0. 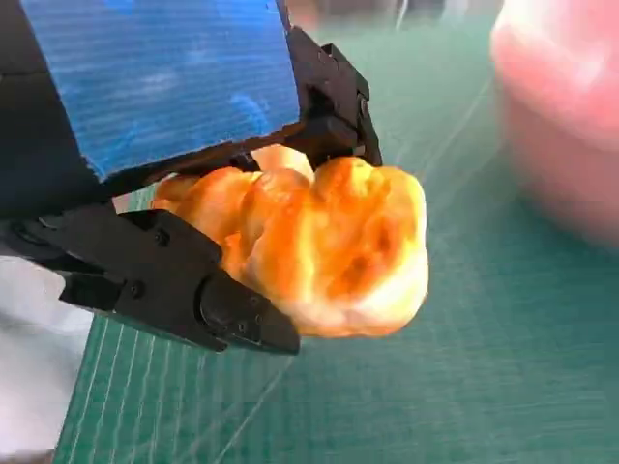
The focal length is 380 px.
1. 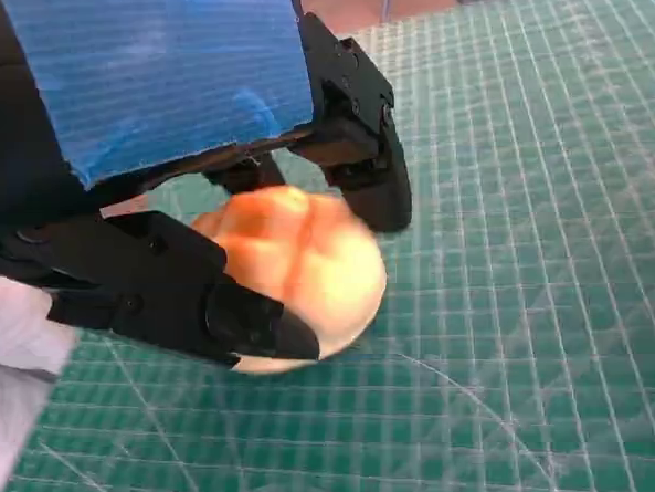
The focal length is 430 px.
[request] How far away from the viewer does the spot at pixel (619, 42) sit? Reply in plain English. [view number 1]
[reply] 24.3 cm.
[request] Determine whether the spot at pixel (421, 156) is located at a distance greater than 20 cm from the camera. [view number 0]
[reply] Yes.
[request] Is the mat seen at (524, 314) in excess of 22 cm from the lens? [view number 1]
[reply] No.
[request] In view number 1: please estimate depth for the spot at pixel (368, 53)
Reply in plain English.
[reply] Maybe 31.5 cm.
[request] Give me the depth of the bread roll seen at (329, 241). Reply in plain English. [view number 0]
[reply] It's 11.8 cm away.
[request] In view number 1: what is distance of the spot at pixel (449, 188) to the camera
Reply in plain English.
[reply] 20.7 cm.
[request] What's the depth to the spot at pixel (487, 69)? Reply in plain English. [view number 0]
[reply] It's about 32.8 cm away.
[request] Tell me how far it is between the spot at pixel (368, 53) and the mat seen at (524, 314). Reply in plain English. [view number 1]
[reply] 23.2 cm
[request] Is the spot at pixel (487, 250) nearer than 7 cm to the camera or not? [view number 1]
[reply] No.
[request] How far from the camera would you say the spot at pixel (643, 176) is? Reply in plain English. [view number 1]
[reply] Maybe 18.1 cm.
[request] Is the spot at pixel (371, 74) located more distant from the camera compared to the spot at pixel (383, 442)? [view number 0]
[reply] Yes.
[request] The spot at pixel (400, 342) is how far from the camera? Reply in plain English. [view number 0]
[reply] 18.7 cm or so.
